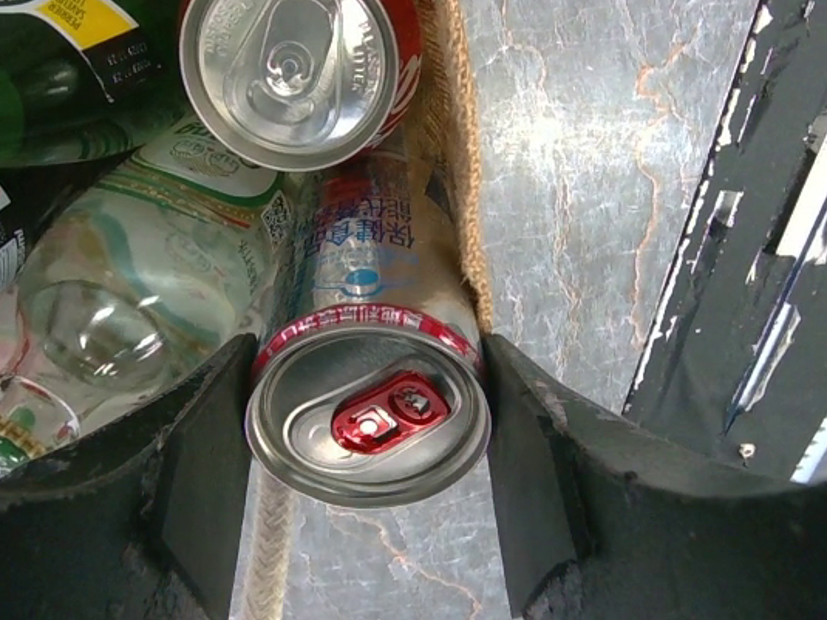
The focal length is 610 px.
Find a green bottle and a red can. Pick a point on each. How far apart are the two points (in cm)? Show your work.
Green bottle: pixel (16, 33), depth ≈ 12.6 cm
Red can: pixel (296, 48), depth ≈ 14.3 cm
Offset in the image plane ≈ 5.7 cm
Depth offset = 14.3 - 12.6 = 1.7 cm
Total distance = sqrt(offset in the image plane^2 + depth offset^2) = sqrt(5.7^2 + 1.7^2) = 5.9 cm
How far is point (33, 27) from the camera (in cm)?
12.9
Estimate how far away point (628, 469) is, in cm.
6.9
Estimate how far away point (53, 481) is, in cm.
6.4
